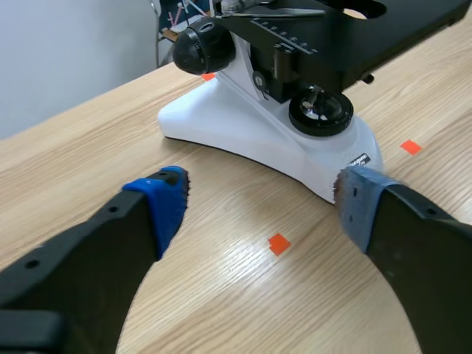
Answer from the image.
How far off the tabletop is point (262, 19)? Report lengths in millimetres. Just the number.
185

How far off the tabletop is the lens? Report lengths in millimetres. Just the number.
286

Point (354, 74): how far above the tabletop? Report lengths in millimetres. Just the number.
178

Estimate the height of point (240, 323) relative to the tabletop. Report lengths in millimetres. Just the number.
0

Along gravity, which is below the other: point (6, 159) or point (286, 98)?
point (6, 159)

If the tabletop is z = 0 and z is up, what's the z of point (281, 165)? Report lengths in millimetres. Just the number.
31

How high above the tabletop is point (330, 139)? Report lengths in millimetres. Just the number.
71

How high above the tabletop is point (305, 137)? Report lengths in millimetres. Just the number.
71

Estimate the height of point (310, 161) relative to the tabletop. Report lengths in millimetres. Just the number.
57

